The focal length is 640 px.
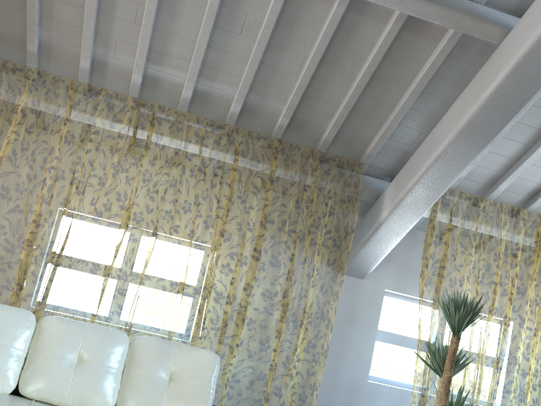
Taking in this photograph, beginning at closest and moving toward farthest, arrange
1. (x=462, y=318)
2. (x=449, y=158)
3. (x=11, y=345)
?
(x=11, y=345) < (x=462, y=318) < (x=449, y=158)

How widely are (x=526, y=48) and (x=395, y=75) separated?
1.19m

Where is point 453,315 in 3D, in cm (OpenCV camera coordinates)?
(130, 80, 455)

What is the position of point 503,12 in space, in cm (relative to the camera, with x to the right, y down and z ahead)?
(160, -131, 442)

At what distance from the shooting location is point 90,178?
37.0 feet

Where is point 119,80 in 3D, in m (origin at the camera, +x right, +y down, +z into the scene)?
(-1.28, -1.03, 5.41)

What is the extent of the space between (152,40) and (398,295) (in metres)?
3.61

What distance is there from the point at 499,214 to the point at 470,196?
0.67 meters

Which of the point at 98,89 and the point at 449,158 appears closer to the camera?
the point at 449,158

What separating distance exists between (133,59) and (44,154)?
6.81m

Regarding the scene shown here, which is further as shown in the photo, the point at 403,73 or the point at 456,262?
the point at 456,262

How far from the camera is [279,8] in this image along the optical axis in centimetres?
459

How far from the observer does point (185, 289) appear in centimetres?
1097

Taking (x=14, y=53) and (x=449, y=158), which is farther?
(x=14, y=53)

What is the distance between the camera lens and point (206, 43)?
16.1ft

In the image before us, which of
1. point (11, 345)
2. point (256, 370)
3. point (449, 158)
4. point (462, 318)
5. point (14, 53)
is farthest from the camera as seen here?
point (256, 370)

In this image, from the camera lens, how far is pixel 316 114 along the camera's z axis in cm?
550

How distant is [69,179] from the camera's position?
1127 cm

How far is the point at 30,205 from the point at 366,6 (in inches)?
322

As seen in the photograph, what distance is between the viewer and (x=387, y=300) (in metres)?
6.71

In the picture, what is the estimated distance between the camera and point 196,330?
14415 millimetres

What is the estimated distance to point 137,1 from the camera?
4.74 m

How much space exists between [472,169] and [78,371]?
4.05 meters
